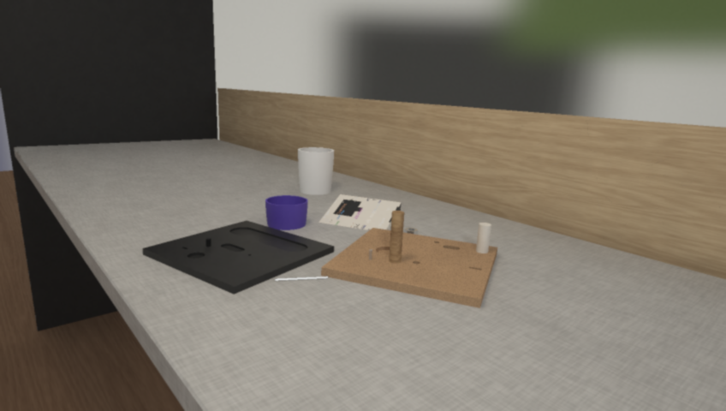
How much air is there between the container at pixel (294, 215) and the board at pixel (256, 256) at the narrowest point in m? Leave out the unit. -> 0.017
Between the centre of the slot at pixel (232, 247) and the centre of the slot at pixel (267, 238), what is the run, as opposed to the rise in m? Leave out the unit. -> 0.058
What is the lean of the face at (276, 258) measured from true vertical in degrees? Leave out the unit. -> 90
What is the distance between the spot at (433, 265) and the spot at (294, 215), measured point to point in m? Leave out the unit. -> 0.257
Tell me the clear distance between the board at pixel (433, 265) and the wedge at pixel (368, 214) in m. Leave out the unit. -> 0.018
